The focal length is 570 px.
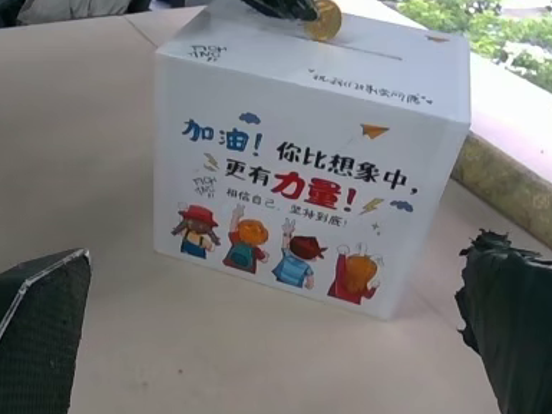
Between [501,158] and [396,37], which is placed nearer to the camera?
[396,37]

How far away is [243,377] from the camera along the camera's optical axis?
313 millimetres

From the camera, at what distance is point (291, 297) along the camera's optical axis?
0.360 meters

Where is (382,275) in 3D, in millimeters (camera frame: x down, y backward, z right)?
(41, -335, 61)

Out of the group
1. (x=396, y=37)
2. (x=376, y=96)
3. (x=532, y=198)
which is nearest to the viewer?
(x=376, y=96)

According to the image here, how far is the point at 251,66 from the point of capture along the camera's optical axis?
29.1cm

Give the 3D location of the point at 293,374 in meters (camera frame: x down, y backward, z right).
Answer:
(0.096, -0.320, 0.010)

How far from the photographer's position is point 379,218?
313 mm

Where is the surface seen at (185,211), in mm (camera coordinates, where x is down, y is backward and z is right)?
(3, -341, -55)

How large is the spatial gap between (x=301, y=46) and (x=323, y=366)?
0.182 m

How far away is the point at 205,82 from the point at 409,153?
4.32 inches

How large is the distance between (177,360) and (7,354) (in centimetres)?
25.9

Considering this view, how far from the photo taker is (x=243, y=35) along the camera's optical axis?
1.053 ft

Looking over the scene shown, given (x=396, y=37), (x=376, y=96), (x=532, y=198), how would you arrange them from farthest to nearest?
(x=532, y=198) → (x=396, y=37) → (x=376, y=96)

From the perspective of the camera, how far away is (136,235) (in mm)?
381

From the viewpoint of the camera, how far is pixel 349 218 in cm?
31.7

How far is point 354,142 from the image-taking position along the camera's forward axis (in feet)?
0.962

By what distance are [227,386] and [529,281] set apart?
0.812 ft

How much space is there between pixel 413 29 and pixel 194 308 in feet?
0.727

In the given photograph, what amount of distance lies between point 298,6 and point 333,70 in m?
0.062

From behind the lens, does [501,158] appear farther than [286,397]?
Yes

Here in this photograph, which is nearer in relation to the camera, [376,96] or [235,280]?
[376,96]

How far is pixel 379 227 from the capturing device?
1.036ft
